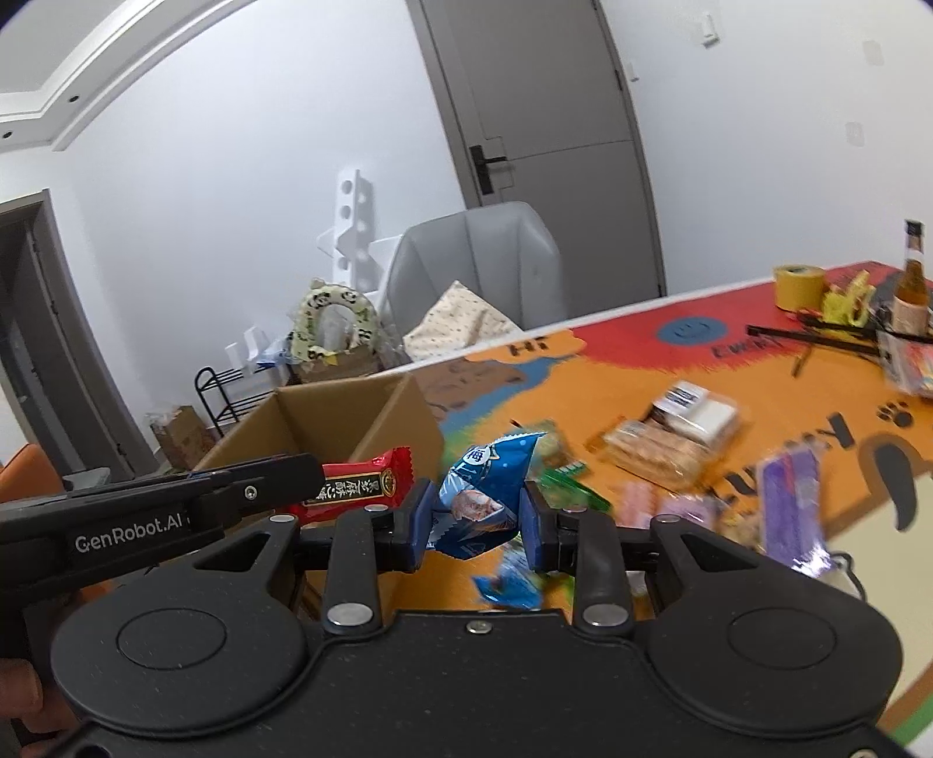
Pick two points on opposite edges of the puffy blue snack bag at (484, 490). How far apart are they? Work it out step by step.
True size ~ 4.1 cm
Edges: (466, 558), (498, 439)
Apparent size = sqrt((498 - 466)**2 + (558 - 439)**2) = 123 px
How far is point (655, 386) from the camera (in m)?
0.415
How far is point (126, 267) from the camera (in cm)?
185.0
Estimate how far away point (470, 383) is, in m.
0.534
